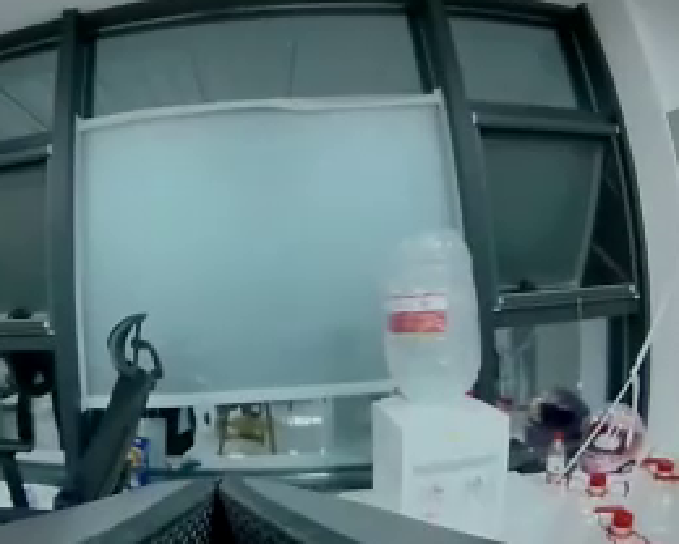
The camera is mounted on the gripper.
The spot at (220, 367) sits 5 feet from the camera.
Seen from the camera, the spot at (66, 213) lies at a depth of 4 feet.
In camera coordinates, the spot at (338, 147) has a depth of 5 feet.
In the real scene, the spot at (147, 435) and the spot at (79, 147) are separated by 4 feet, point to point.
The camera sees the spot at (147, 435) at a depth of 5 feet.
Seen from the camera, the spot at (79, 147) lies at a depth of 5 feet.
